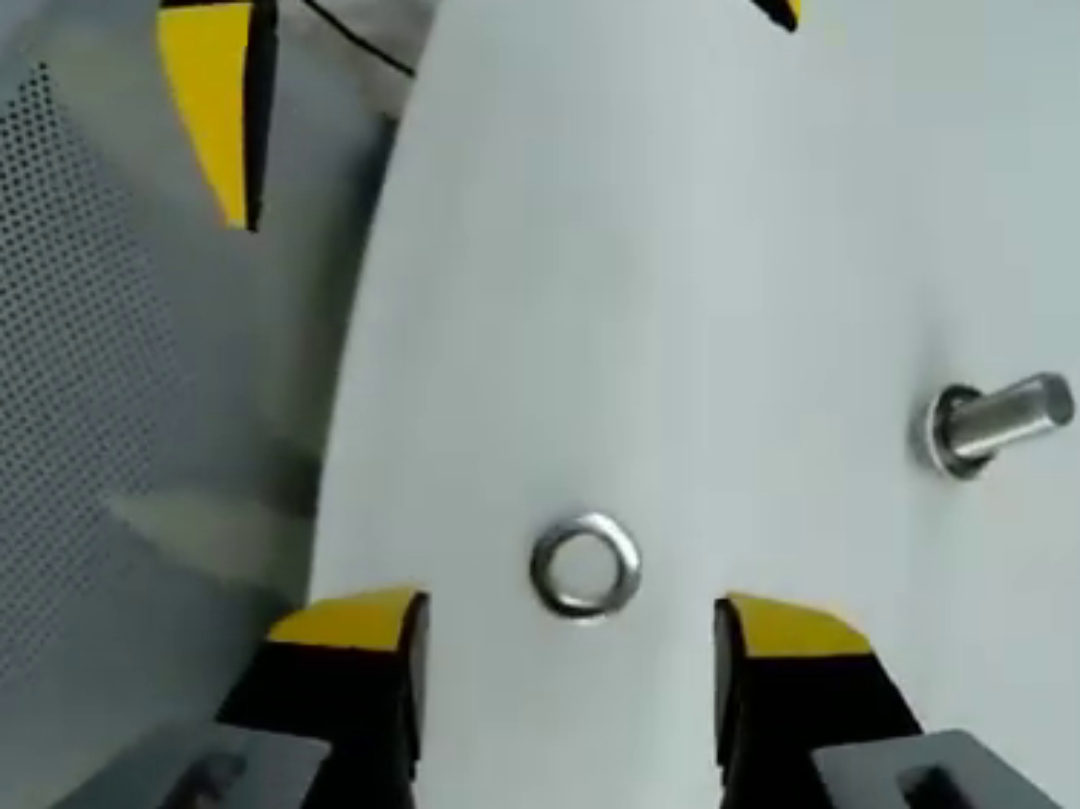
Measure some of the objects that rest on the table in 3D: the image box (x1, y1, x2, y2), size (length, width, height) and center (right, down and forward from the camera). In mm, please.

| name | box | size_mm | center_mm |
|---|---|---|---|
| metal bolt | [922, 371, 1074, 478] | [29, 24, 66] | [144, 10, 163] |

